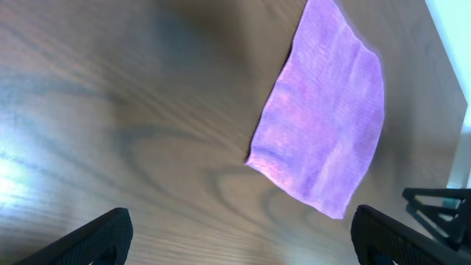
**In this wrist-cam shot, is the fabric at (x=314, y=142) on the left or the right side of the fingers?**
right

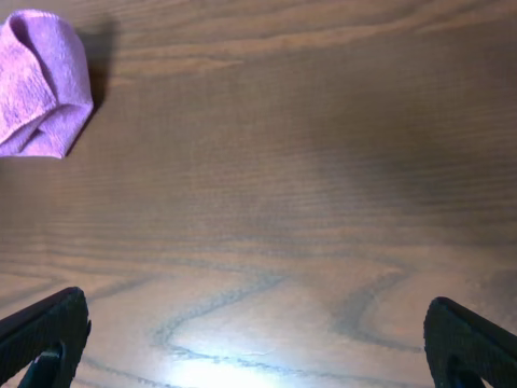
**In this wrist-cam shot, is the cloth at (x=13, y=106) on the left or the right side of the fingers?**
left

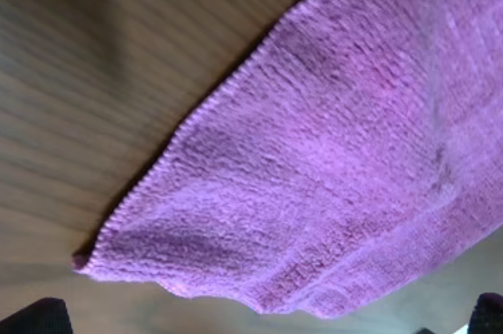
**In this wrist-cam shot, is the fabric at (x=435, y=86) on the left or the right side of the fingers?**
right

